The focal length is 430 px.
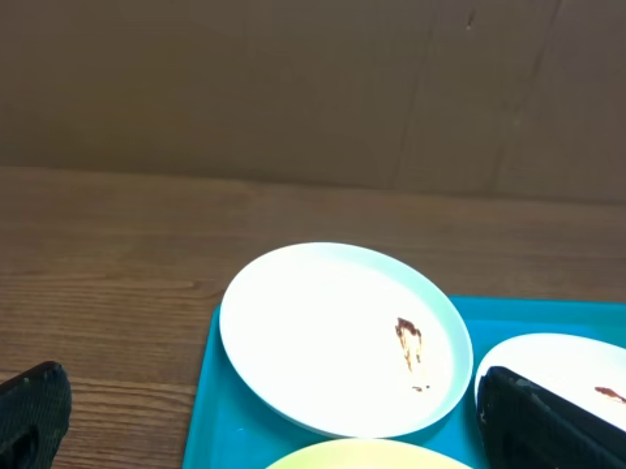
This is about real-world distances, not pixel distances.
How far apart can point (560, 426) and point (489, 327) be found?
0.327 m

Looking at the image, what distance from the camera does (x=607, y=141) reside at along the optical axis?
608 mm

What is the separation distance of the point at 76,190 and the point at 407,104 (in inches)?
17.75

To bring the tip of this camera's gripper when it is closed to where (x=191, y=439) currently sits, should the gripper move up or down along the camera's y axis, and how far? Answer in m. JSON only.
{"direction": "down", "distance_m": 0.085}

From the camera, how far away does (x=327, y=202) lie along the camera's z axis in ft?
1.877

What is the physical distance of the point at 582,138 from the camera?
604 mm

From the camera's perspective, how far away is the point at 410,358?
320mm

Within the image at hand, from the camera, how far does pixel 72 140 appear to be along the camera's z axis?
0.582m

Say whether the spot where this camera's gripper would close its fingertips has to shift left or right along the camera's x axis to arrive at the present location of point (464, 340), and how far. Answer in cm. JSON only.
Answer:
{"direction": "right", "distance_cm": 12.0}

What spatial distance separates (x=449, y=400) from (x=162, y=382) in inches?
7.63

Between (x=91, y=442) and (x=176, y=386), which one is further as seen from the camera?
(x=176, y=386)

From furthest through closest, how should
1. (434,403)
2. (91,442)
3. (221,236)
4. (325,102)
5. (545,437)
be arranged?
(325,102) > (221,236) > (434,403) > (91,442) > (545,437)

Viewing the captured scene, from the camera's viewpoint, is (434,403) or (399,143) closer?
(434,403)

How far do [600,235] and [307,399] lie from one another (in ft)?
1.537

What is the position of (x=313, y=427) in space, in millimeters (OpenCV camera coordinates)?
(0, 115, 252)

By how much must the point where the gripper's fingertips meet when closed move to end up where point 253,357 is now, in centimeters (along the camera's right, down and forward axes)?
(-3.3, 5.4, 20.4)

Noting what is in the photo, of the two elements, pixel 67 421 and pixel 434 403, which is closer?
pixel 67 421

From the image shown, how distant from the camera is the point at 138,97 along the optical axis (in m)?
0.552

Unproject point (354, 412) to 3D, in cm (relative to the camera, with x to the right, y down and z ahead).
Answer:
(2.6, 11.5, 27.5)

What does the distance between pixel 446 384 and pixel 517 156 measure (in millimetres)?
426

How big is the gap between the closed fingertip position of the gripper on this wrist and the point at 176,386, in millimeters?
224

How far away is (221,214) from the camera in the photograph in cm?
51.5

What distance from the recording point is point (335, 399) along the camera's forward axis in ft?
0.927

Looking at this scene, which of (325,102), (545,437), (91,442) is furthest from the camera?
(325,102)

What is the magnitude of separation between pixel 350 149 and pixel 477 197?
19.8cm

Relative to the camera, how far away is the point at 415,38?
525 millimetres

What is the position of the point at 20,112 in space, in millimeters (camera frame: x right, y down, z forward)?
(-413, -172, 558)
